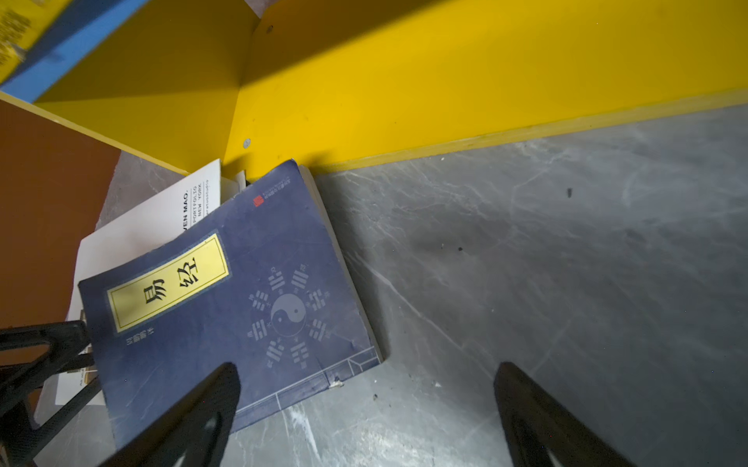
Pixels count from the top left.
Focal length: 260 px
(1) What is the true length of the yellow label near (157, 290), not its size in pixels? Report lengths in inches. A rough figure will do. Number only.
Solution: 4
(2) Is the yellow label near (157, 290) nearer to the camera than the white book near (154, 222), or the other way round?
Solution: yellow label
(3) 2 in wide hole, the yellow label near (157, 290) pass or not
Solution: Yes.
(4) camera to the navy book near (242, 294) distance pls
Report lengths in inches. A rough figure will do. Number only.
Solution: 7
